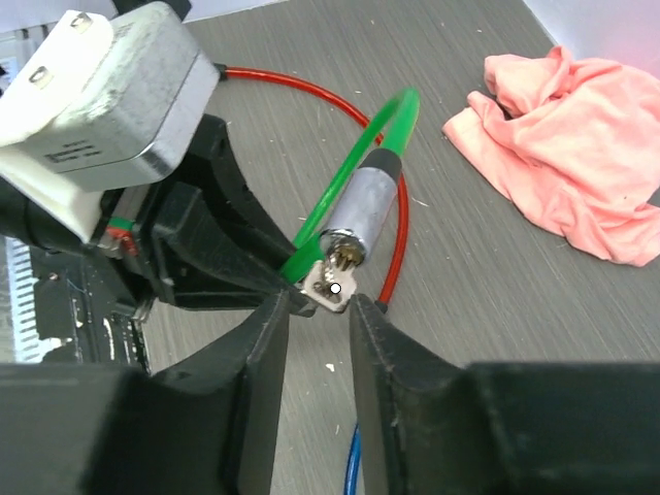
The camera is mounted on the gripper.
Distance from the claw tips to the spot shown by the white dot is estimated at 0.8cm.
